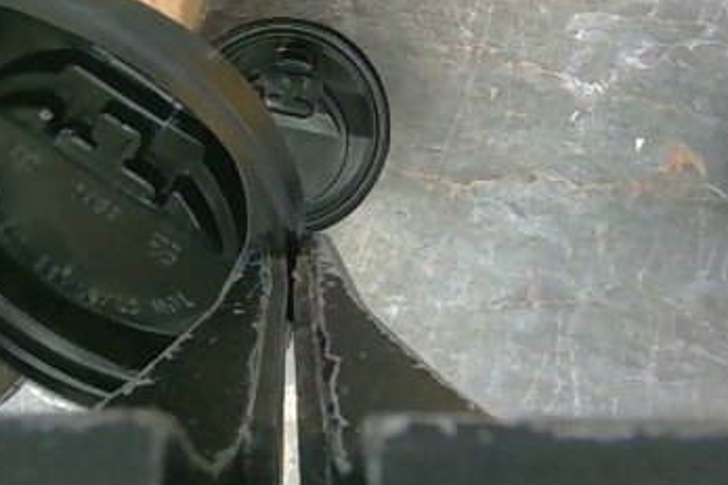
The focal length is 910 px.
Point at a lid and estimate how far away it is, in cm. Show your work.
Position in the image: (303, 64)
Edge pixels: (276, 19), (364, 196)
Size in pixels = sqrt((364 - 276)**2 + (196 - 19)**2) = 198 px
Actual size ~ 8.4 cm
Distance from the camera = focal length * actual size / size in pixels = 910 * 8.4 / 198 = 38.6 cm
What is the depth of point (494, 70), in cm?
42.0
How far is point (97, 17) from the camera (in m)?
0.137
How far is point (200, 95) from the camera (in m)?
0.136
